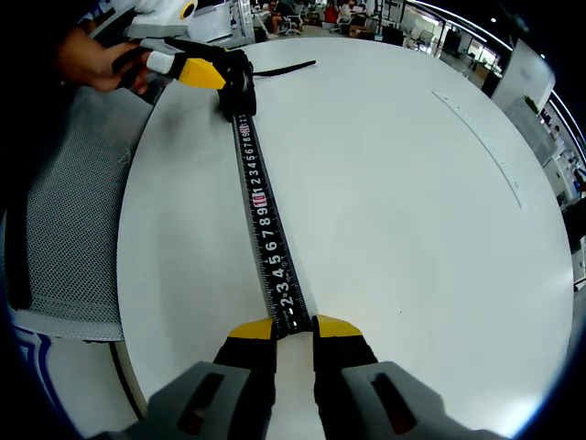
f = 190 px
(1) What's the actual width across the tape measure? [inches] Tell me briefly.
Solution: Close to 1 inch.
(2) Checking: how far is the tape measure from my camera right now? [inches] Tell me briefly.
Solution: 5 inches from the camera.
